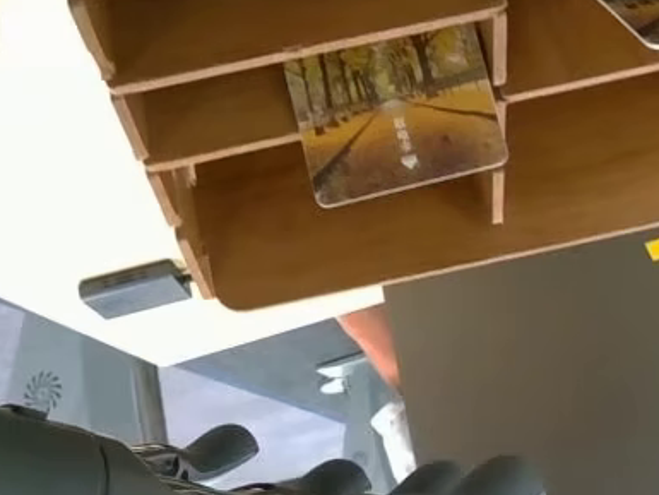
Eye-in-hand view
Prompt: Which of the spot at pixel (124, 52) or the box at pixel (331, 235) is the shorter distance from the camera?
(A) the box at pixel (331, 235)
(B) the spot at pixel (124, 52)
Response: B

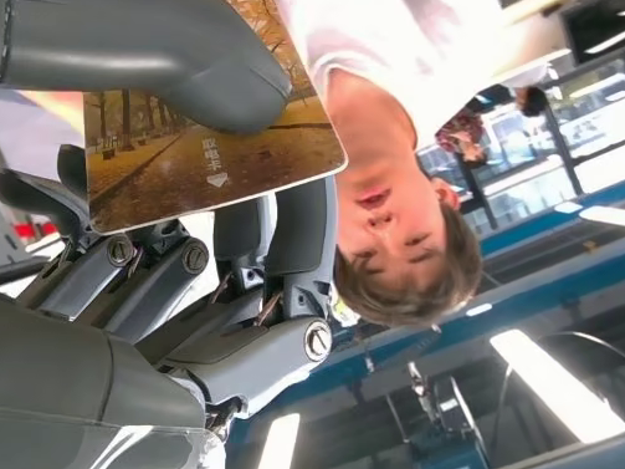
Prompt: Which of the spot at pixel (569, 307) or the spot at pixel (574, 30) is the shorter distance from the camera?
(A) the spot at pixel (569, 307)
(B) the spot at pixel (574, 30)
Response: B

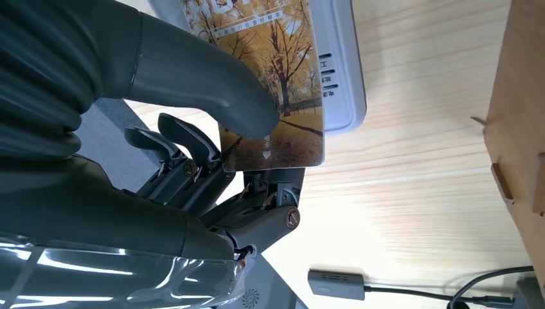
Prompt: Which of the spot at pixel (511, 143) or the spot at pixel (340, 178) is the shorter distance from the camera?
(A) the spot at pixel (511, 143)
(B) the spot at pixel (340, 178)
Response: A

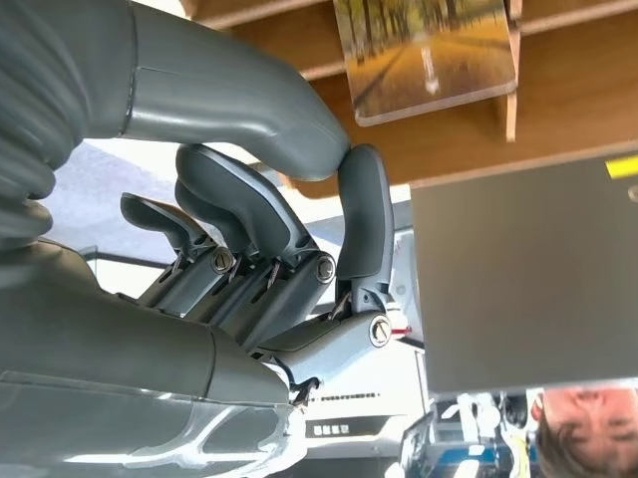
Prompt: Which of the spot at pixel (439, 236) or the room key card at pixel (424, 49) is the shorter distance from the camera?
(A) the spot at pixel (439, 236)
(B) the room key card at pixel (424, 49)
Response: B

